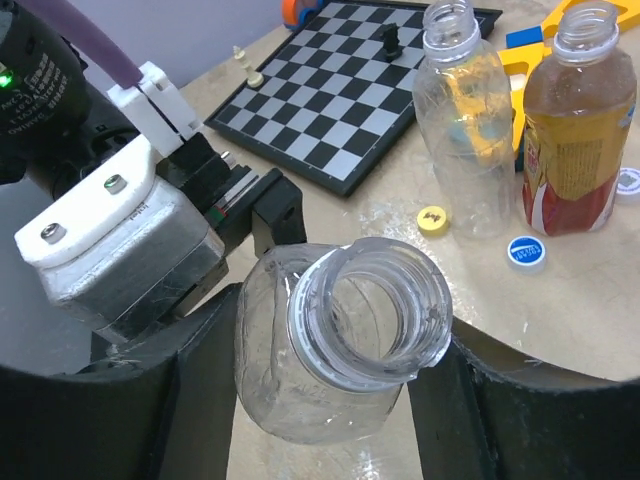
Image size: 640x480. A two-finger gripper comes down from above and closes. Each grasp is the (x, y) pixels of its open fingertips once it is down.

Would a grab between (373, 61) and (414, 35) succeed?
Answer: Yes

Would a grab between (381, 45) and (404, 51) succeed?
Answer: Yes

